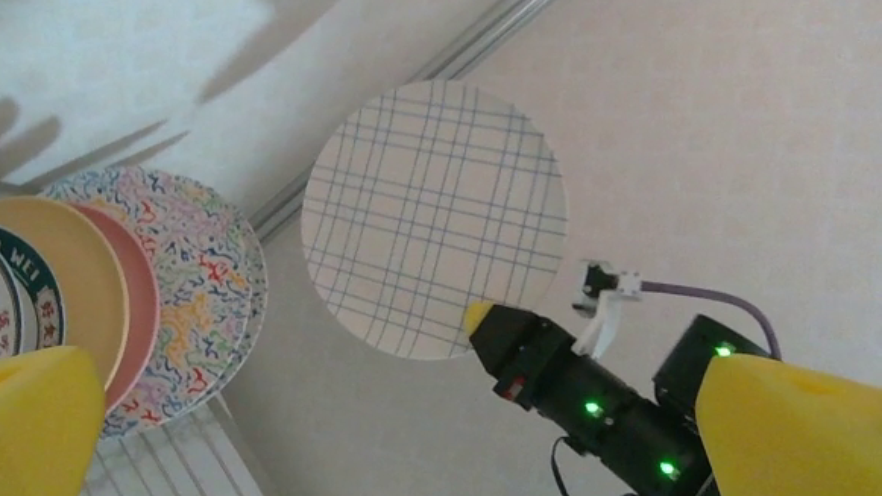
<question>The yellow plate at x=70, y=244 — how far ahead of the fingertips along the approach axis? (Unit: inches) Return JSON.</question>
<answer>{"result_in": 12.2}</answer>
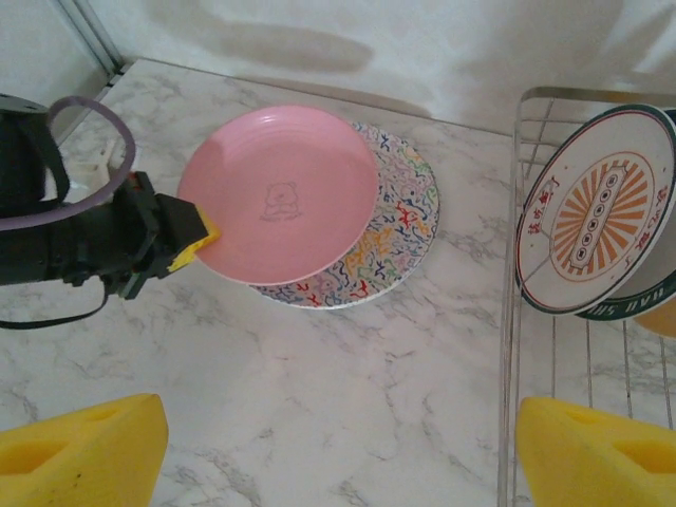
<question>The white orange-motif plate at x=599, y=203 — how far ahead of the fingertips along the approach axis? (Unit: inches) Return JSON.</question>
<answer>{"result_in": 10.4}</answer>
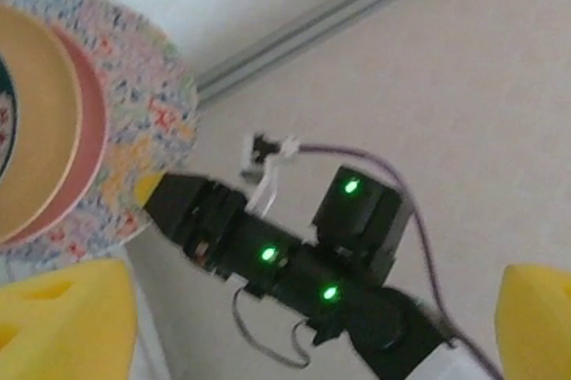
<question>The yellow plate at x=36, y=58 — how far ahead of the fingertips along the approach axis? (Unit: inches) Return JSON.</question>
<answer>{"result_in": 13.8}</answer>
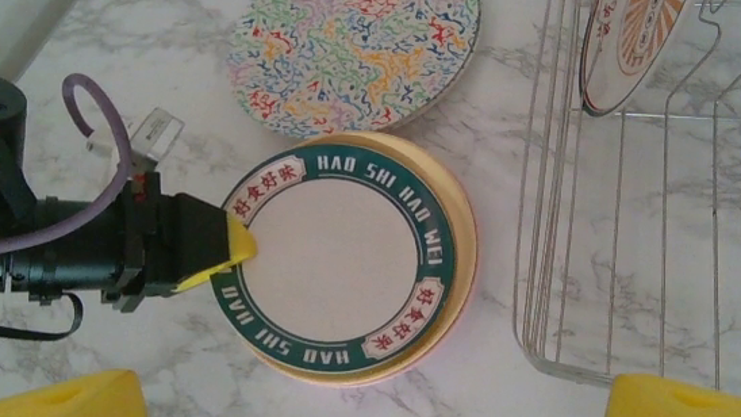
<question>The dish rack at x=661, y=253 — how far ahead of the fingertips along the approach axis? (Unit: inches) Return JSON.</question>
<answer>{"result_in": 10.0}</answer>
